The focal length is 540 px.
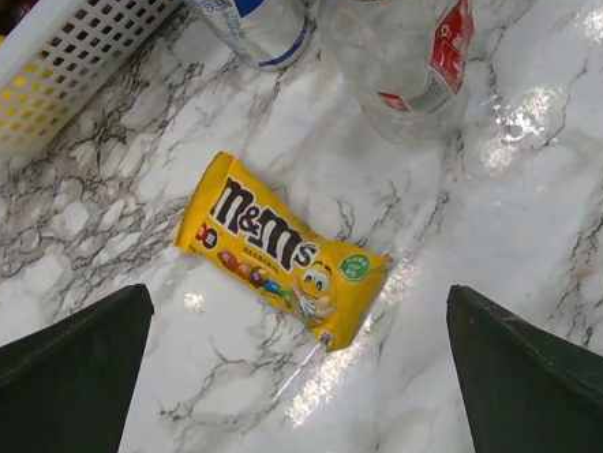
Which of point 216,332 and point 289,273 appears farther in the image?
point 216,332

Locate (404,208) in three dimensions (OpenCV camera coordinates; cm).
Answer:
(5.8, -1.0, 30.2)

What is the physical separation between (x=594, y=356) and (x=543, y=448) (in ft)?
0.062

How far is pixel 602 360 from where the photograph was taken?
9.1 centimetres

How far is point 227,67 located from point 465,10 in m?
0.177

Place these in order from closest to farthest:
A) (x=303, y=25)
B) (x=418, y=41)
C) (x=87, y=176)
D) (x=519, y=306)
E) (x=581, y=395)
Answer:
(x=581, y=395)
(x=418, y=41)
(x=519, y=306)
(x=303, y=25)
(x=87, y=176)

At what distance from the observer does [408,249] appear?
0.977 feet

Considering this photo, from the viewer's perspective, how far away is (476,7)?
304 millimetres

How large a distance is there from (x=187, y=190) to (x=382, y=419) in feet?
0.603

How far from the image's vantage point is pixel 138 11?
33.1cm

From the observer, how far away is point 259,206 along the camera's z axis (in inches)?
11.90

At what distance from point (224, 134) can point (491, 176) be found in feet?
0.545

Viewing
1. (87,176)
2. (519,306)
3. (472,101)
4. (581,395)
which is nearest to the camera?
(581,395)

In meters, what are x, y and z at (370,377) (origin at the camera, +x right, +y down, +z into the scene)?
(0.038, 0.084, 0.295)

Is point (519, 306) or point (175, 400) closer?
point (519, 306)

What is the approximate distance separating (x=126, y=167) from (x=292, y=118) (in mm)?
121

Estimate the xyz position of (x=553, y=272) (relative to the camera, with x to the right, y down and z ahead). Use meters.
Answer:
(0.131, 0.024, 0.272)

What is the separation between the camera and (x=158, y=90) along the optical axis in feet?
1.196

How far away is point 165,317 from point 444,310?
172 millimetres

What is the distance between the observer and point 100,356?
4.72 inches

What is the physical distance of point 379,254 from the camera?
0.302 meters

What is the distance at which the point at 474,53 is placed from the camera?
0.300m
